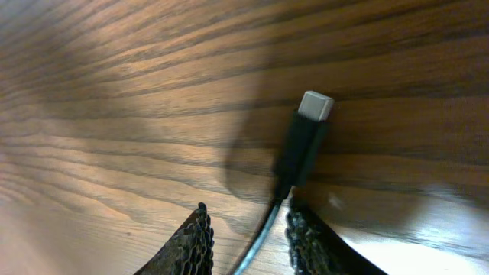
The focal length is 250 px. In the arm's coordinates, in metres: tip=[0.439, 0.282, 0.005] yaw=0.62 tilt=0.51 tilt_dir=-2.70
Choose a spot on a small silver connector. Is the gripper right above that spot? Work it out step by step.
Small silver connector: pixel (316, 103)
Where the gripper would land: (256, 210)
Error right in the image ~ 0.022 m
Error up in the image ~ 0.050 m
Image right, in the arm's axes = (cos(yaw), sin(yaw)) = (cos(0.62), sin(0.62)) = (0.814, 0.581)
Image up, in the arm's axes = (-sin(yaw), cos(yaw)) = (-0.581, 0.814)
Move = error right * image right + error up * image up = 0.022 * (0.814, 0.581) + 0.050 * (-0.581, 0.814) = (-0.011, 0.053) m
New position = tip + move = (0.439, 0.282) + (-0.011, 0.053) = (0.428, 0.335) m
Distance to move = sqrt((-0.011)**2 + 0.053**2) = 0.054 m
Lined up (within 0.02 m)? 0.054 >= 0.02, so no
